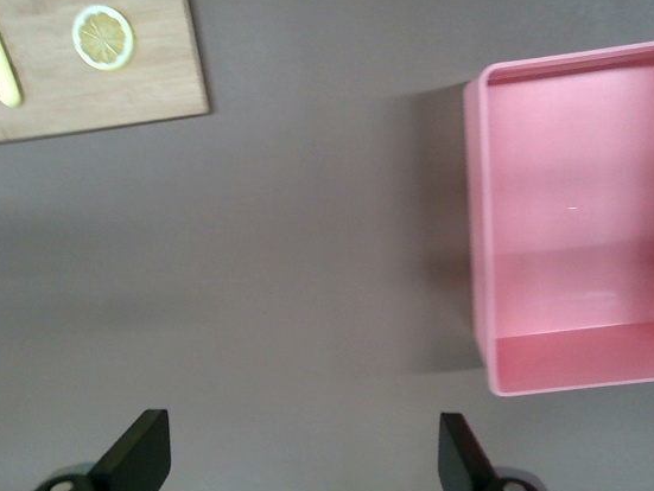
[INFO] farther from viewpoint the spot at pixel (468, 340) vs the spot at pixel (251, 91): the spot at pixel (468, 340)
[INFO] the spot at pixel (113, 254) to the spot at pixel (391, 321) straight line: 33.7 centimetres
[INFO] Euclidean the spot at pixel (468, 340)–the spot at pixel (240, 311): 27.9 centimetres
